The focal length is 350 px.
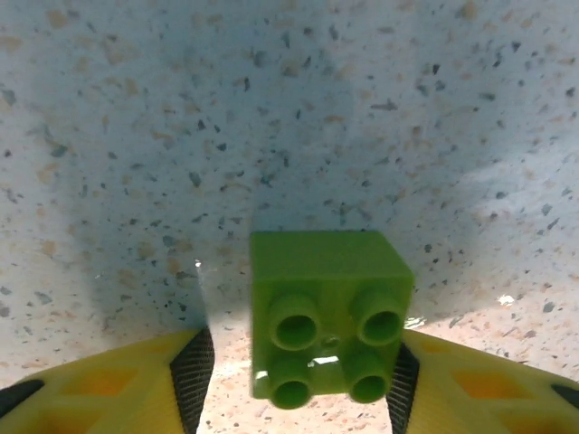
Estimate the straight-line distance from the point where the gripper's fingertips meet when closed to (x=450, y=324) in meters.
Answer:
0.045

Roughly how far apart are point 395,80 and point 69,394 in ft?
0.272

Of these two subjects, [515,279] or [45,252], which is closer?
[45,252]

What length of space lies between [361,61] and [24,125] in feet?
0.213

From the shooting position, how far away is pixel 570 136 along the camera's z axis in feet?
0.263

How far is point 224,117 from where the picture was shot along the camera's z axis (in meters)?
0.069

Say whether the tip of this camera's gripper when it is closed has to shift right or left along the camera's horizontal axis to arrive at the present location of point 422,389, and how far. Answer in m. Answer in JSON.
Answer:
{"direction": "right", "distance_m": 0.024}

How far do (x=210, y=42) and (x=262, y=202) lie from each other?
3.3 centimetres

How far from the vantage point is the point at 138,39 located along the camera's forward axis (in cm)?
6.2

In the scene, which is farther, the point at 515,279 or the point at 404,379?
the point at 515,279

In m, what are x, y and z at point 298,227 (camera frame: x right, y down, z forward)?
(0.002, 0.002, 0.081)

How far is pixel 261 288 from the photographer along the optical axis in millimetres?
67

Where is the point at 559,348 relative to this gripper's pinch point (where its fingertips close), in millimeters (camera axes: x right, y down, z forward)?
(84, 8, 17)

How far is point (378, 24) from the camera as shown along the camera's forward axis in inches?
2.58

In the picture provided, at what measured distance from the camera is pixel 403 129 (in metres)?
0.075

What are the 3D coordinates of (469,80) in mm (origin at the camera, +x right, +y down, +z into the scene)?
(37, -28, 72)

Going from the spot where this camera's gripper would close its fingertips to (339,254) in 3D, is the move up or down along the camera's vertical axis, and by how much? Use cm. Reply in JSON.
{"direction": "up", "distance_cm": 2.6}

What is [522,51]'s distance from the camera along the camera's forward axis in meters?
0.071

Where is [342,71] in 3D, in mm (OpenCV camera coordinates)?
(10, -28, 68)

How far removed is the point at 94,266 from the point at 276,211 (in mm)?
43

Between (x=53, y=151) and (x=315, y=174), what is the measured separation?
52 mm

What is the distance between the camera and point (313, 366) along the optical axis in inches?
3.00

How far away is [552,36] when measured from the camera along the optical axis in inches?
2.77

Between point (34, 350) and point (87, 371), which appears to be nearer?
point (87, 371)
